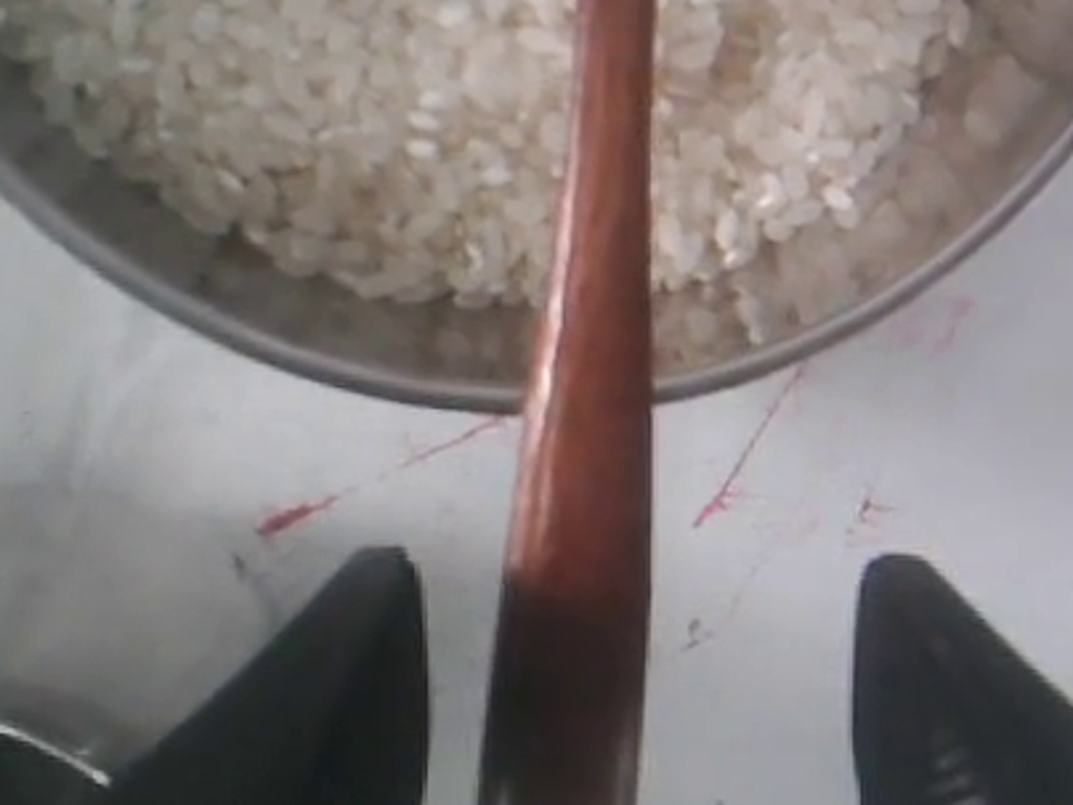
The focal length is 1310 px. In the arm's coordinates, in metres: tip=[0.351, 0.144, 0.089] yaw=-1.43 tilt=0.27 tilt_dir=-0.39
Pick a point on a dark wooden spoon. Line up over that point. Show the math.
Dark wooden spoon: at (559, 766)
Where the gripper would land: (636, 703)
Error right in the picture: about -0.007 m
Error up in the picture: about -0.005 m
Picture right, in the arm's axes = (cos(yaw), sin(yaw)) = (cos(-1.43), sin(-1.43)) = (0.140, -0.990)
Picture up, in the arm's axes = (-sin(yaw), cos(yaw)) = (0.990, 0.140)
Move = error right * picture right + error up * picture up = -0.007 * (0.140, -0.990) + (-0.005) * (0.990, 0.140) = (-0.006, 0.006) m
New position = tip + move = (0.351, 0.144) + (-0.006, 0.006) = (0.345, 0.150) m
Distance to move = sqrt((-0.006)^2 + 0.006^2) = 0.008 m
Already lined up (within 0.02 m)? 0.008 < 0.02, so yes
